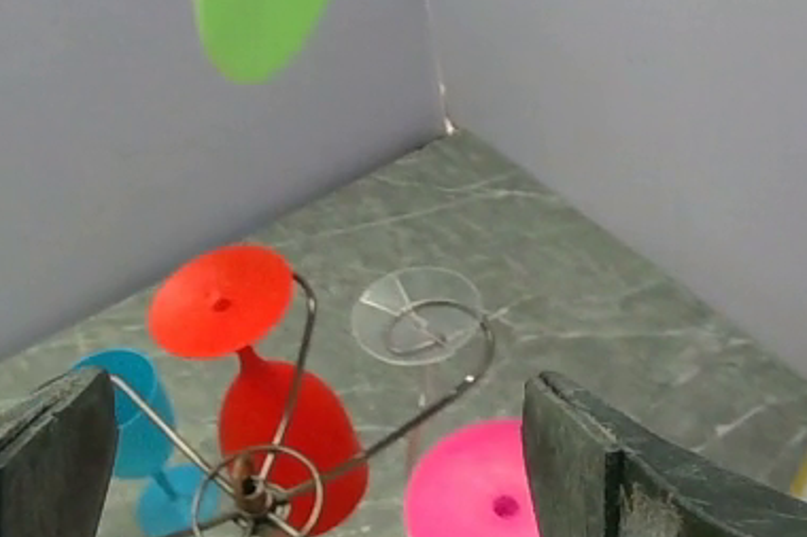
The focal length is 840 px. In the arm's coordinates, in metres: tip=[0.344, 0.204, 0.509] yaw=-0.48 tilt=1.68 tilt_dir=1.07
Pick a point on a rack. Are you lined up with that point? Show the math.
Rack: at (255, 491)
Spot straight below the gripper: below the image
Error right in the image ≈ -0.070 m
Error up in the image ≈ 0.091 m
Image right, in the arm's axes = (cos(yaw), sin(yaw)) = (cos(-0.48), sin(-0.48)) = (0.887, -0.462)
Image up, in the arm's axes = (-sin(yaw), cos(yaw)) = (0.462, 0.887)
Move = error right × image right + error up × image up = -0.070 × (0.887, -0.462) + 0.091 × (0.462, 0.887) = (-0.020, 0.113) m
Goal = tip + move = (0.344, 0.204) + (-0.020, 0.113) = (0.324, 0.317) m
Distance to move = √((-0.020)² + 0.113²) = 0.115 m
Lined up (within 0.02 m)? 0.115 ≥ 0.02, so no
